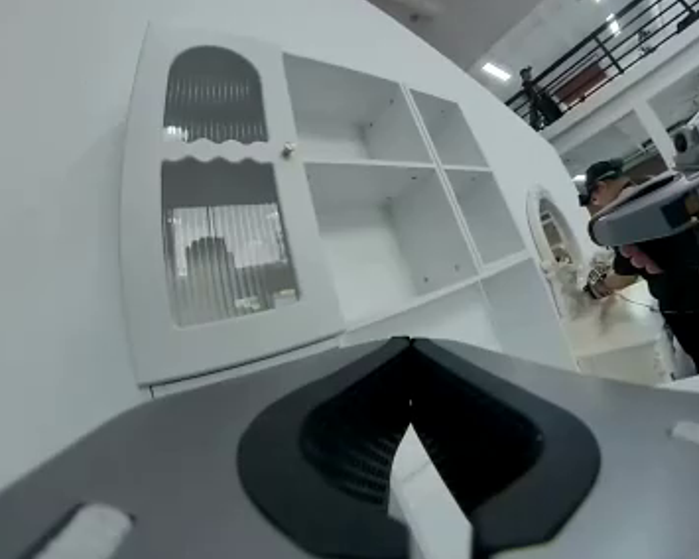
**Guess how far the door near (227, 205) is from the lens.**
44.4 cm

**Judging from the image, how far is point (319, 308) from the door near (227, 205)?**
21.1 cm

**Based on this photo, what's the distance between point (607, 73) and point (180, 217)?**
519.0 cm

